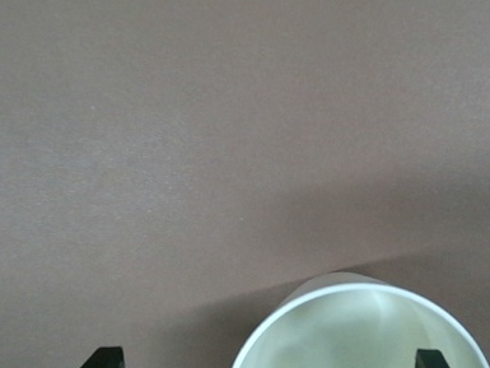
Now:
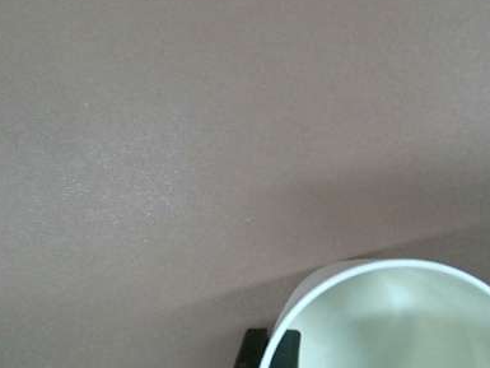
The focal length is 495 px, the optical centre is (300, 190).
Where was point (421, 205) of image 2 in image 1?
[401, 210]
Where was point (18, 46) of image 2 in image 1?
[30, 51]
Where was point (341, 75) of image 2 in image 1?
[331, 88]
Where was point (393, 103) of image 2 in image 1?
[378, 115]
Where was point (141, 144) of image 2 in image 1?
[144, 146]
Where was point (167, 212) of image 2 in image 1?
[166, 209]
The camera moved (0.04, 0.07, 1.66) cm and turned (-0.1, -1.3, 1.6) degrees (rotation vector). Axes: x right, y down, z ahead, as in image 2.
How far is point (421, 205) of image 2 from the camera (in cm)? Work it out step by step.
Match in image 1: (401, 210)
Lens distortion: small
Without the rotation = (401, 210) rotated by (0.1, 1.3, -1.6) degrees = (413, 206)
Disparity in x = 413 − 421 = -8 px, too small to triangulate
Depth by eye ≈ 20.0 cm
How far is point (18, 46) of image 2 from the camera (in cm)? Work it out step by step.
Match in image 1: (30, 51)
Lens distortion: small
Without the rotation = (30, 51) rotated by (0.1, 1.3, -1.6) degrees = (41, 59)
Disparity in x = 41 − 18 = 23 px
Pixels from centre = 41 − 300 = -259 px
Depth = (focal length × move right − pixels from centre × move ahead) / disparity = (495 × 0.04 − (-259) × 1.66) / 23 = (19.8 − (-429.94)) / 23 = 449.74 / 23 = 19.6 cm
